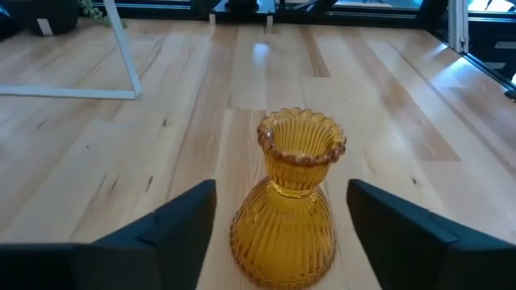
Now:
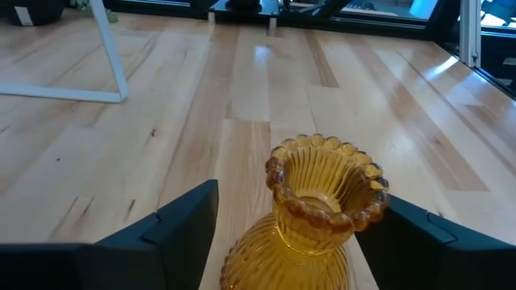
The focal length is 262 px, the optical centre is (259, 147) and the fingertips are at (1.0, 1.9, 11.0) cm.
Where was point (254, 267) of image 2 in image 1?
[251, 221]
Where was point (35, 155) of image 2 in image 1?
[68, 145]
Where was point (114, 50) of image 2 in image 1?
[127, 52]
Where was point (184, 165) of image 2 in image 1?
[192, 148]
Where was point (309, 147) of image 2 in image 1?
[289, 117]
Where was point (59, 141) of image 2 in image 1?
[85, 133]
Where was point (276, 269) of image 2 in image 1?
[270, 216]
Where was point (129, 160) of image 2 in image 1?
[146, 146]
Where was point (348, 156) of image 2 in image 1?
[319, 122]
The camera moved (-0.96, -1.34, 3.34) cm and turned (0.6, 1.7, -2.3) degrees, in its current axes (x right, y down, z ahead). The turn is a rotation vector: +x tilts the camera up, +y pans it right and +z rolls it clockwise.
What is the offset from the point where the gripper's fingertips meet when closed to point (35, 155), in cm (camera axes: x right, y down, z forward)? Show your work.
Same point in image 1: (68, 145)
Lens distortion: small
With the camera's turn undone = (68, 145) rotated by (-0.6, -1.7, 2.3) degrees = (56, 140)
Parallax in x = 56 - 35 = 21 px
Pixels from centre = 56 - 259 = -203 px
Depth = (focal length × move right - pixels from centre × move ahead) / parallax = (262 × (-0.96) - (-203) × 3.34) / 21 = (-251.52 - (-678.02)) / 21 = 426.5 / 21 = 20.3 cm
Right of the camera ≈ -17.6 cm
Down from the camera ≈ 0.6 cm
Offset = (right, down, depth) - fingertips = (-17.6, 0.6, 20.3) - (1.0, 1.9, 11.0) = (-18.6, -1.3, 9.3) cm
Between the fingers? no
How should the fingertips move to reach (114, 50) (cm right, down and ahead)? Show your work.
Same point in image 1: (127, 52)
Lens distortion: small
With the camera's turn undone = (127, 52) rotated by (-0.6, -1.7, 2.3) degrees = (122, 48)
Parallax in x = 122 - 114 = 8 px, too small to triangulate
Estimated depth ≈ 22.9 cm
Right of the camera ≈ -12.9 cm
Down from the camera ≈ -8.6 cm
Offset = (right, down, depth) - fingertips = (-12.9, -8.6, 22.9) - (1.0, 1.9, 11.0) = (-13.9, -10.5, 11.9) cm
Between the fingers? no
